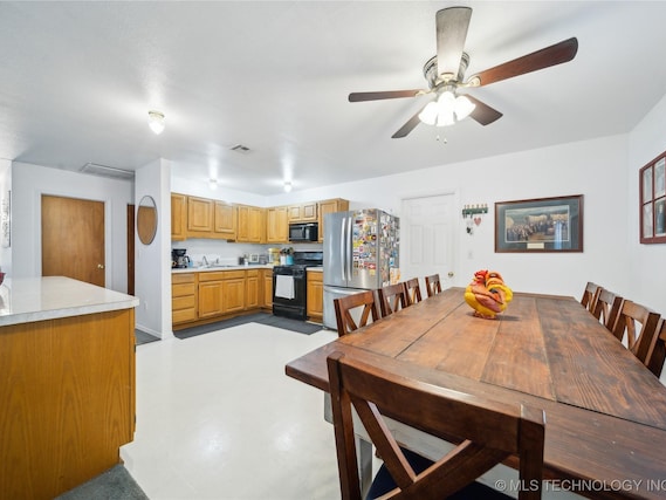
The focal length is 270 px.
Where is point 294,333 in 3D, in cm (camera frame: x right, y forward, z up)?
(-54, 384, -117)

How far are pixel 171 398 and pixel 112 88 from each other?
234cm

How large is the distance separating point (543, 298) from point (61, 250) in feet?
19.3

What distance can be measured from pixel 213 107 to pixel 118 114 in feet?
2.85

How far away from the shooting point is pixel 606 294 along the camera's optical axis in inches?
67.7

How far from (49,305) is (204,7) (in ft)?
5.29

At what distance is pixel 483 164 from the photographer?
11.2 feet

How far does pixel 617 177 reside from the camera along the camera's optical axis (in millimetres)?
2721

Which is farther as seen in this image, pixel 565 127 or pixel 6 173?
pixel 6 173

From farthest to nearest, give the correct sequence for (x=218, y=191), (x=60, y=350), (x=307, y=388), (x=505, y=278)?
(x=218, y=191) → (x=505, y=278) → (x=307, y=388) → (x=60, y=350)

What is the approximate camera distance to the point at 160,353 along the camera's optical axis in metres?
3.06

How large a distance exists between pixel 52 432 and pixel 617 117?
14.5ft

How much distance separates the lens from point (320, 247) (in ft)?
16.8

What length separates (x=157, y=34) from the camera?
148 centimetres

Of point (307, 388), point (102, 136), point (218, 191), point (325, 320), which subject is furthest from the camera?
point (218, 191)

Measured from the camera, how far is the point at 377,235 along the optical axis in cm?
367

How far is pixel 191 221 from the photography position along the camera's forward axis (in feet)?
14.1

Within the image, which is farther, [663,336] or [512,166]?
[512,166]

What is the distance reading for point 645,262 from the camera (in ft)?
7.82

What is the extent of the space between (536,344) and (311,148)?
2717 millimetres

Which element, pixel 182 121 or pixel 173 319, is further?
pixel 173 319

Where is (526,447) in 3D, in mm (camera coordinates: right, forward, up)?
(266, 373, -272)

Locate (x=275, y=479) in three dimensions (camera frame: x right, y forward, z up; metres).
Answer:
(-0.30, 1.41, -1.18)
